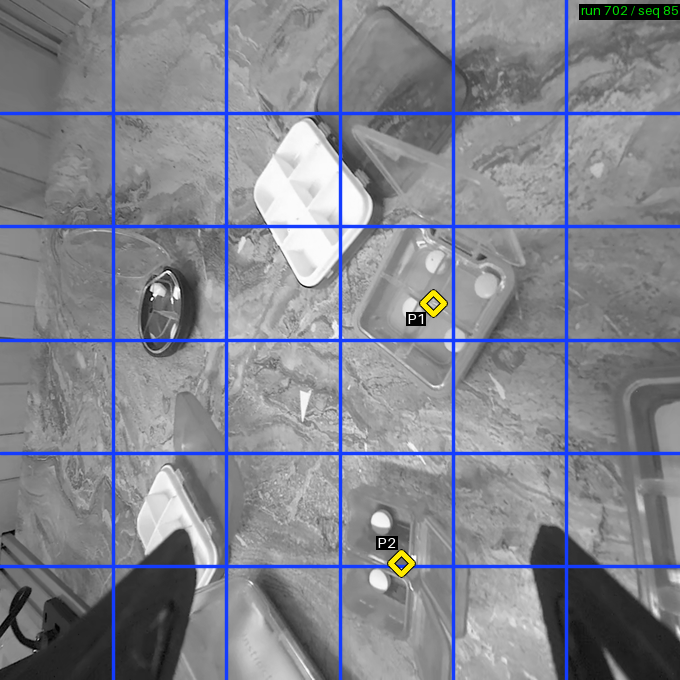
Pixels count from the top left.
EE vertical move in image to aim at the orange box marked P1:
Up
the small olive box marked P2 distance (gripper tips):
10.0 cm
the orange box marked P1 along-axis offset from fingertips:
11.9 cm
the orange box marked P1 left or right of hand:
Right
